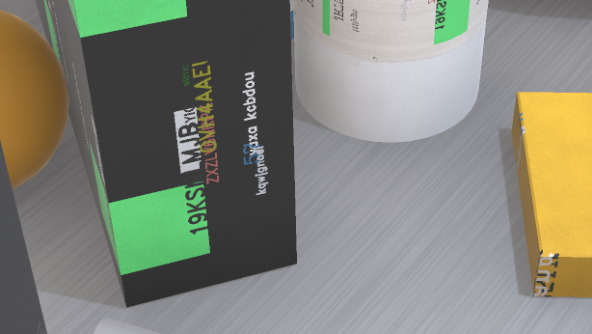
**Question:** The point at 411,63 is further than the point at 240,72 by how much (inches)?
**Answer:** 3.4 inches

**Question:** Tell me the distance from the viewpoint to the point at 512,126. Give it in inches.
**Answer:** 18.7 inches

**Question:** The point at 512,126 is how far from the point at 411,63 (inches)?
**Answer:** 2.1 inches

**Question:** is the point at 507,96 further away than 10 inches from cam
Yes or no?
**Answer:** Yes

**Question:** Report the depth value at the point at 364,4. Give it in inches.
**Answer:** 17.0 inches

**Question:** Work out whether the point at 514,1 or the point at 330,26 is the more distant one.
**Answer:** The point at 514,1

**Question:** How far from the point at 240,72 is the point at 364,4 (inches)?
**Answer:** 3.4 inches

